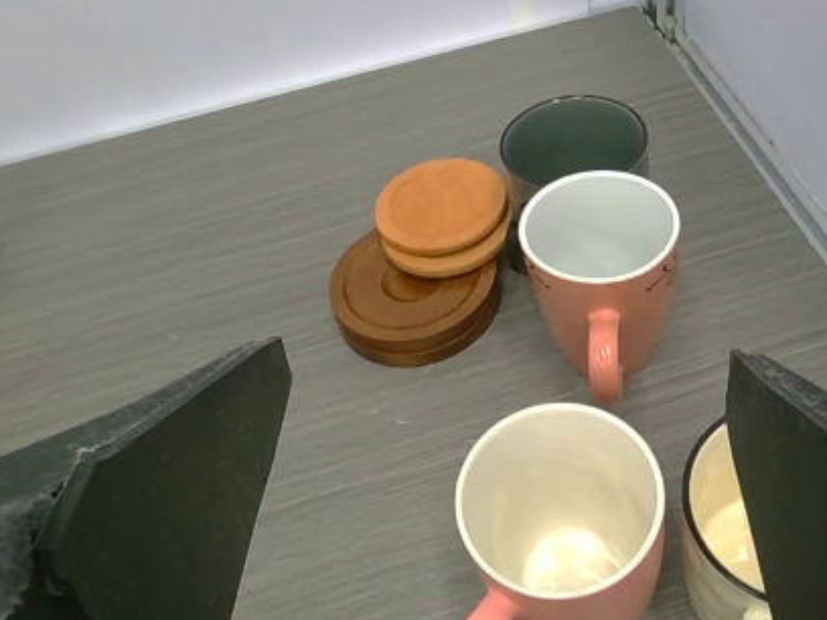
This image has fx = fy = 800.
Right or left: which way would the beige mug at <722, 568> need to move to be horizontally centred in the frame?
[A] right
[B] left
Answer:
B
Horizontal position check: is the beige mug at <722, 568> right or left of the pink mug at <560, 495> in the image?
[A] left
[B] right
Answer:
B
